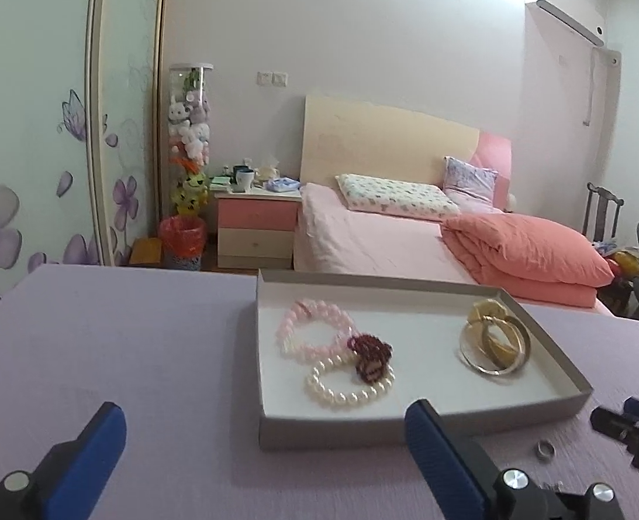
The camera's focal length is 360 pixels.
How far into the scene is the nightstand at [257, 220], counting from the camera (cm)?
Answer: 194.1cm
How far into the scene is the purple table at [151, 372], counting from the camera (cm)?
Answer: 26.2cm
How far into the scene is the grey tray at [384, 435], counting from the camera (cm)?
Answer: 22.3cm
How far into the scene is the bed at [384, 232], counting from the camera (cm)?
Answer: 162.4cm
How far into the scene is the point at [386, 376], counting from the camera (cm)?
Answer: 29.2cm
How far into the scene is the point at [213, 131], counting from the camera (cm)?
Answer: 202.7cm
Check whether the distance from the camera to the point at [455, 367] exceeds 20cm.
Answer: Yes
